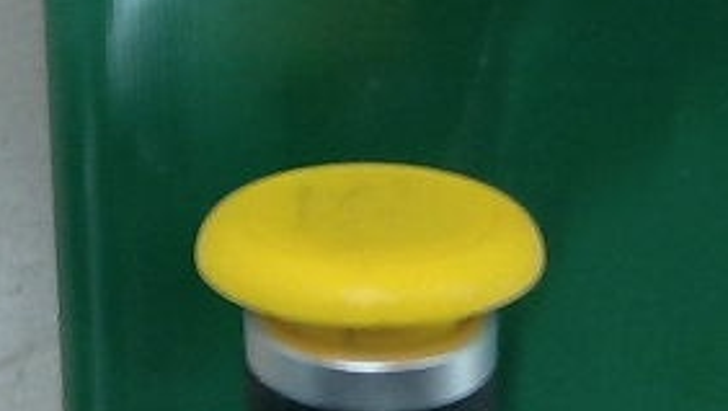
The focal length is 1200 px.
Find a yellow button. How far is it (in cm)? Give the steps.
Location: (360, 244)
Edges: (197, 245), (540, 245)
Size in pixels = 540 - 197 = 343 px
Physical size ≈ 4.0 cm
Distance = focal length * physical size / size in pixels = 1200 * 4.0 / 343 = 14.0 cm
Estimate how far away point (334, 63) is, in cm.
16.9
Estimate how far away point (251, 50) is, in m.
0.168
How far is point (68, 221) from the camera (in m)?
0.177
